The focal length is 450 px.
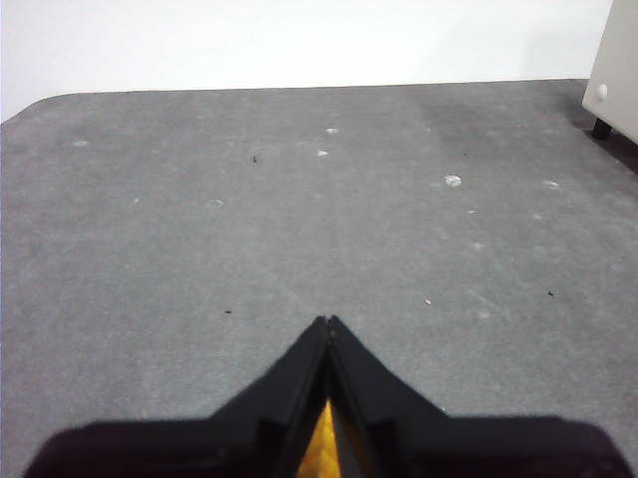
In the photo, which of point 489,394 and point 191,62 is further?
point 191,62

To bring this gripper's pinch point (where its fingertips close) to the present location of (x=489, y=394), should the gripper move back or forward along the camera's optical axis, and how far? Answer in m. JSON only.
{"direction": "forward", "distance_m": 0.122}

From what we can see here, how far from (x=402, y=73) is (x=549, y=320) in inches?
21.38

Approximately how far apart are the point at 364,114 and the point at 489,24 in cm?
26.9

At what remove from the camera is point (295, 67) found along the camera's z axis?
2.335 ft

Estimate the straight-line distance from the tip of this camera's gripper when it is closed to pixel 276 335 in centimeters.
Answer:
16.4

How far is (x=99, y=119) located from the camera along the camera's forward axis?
606 millimetres

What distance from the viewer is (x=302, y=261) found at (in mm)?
344

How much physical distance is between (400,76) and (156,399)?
63.7cm

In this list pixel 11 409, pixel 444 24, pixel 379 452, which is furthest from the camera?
pixel 444 24

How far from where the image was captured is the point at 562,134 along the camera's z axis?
543mm

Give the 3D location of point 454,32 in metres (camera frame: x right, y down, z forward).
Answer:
(0.196, -0.320, 0.701)

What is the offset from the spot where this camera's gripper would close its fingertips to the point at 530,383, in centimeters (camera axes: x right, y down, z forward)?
(11.1, 5.0, 12.7)

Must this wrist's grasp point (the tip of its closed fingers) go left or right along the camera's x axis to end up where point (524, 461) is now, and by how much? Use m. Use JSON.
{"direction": "right", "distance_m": 0.021}

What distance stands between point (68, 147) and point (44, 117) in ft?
0.45

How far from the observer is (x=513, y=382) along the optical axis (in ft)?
0.82

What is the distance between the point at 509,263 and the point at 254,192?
235mm

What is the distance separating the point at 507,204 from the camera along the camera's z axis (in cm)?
41.1

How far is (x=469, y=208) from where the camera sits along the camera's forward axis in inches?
15.95

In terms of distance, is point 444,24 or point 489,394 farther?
point 444,24

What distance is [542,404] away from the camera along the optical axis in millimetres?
240

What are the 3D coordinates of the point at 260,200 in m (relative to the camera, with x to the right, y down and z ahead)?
(-0.061, -0.036, 0.420)

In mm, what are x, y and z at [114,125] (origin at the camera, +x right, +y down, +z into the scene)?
(-272, -146, 583)

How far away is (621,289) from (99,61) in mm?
726

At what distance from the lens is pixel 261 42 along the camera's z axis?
27.11 inches

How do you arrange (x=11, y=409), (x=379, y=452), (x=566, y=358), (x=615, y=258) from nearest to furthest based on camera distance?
1. (x=379, y=452)
2. (x=11, y=409)
3. (x=566, y=358)
4. (x=615, y=258)

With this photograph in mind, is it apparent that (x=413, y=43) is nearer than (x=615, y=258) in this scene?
No
